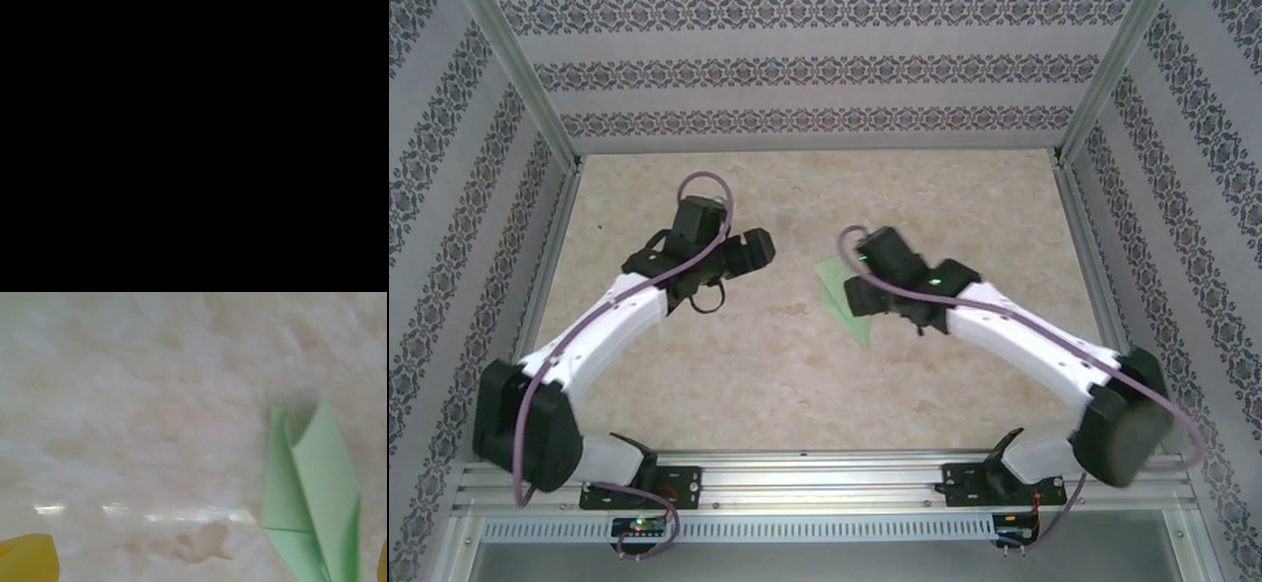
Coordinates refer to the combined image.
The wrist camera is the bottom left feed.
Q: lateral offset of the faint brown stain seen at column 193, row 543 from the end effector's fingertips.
1.7 cm left
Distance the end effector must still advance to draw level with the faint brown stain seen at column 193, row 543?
About 12.9 cm
